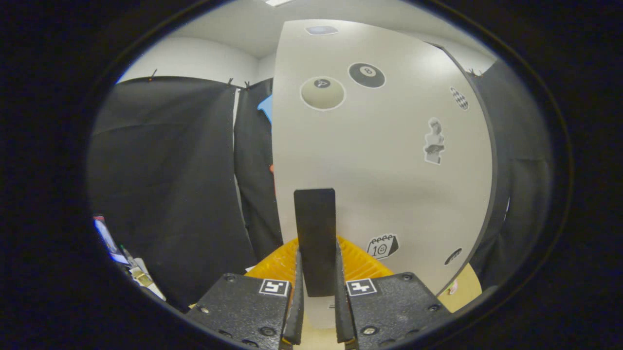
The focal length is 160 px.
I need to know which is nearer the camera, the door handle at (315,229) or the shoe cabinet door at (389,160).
The door handle is nearer the lens.
